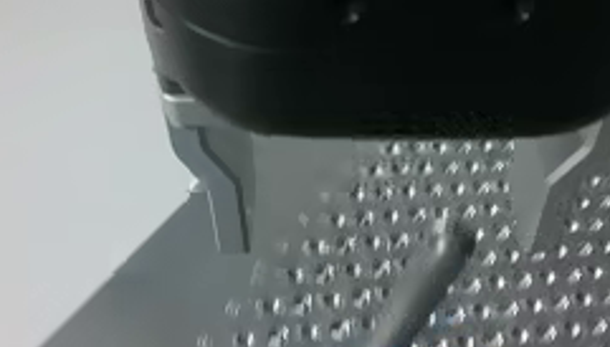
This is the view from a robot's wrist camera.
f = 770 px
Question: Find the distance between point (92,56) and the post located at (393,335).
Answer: roughly 0.263 meters

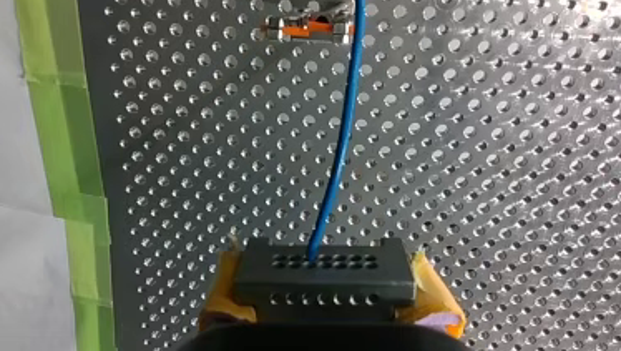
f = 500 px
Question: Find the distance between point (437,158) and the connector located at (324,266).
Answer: roughly 0.282 meters

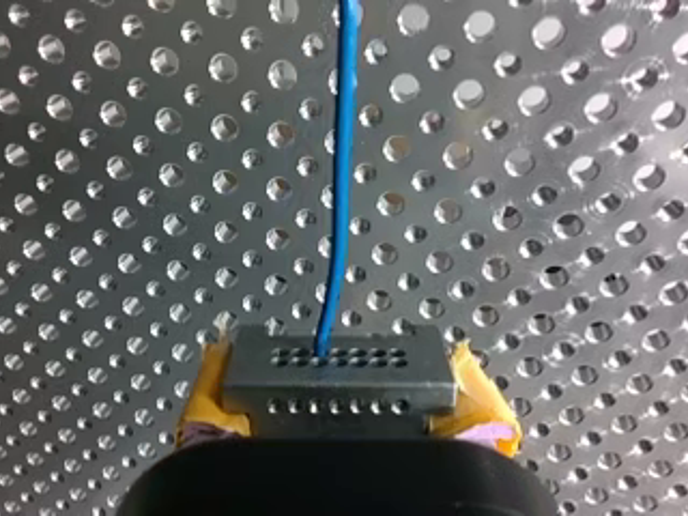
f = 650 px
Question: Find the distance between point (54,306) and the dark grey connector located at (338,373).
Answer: roughly 0.197 meters

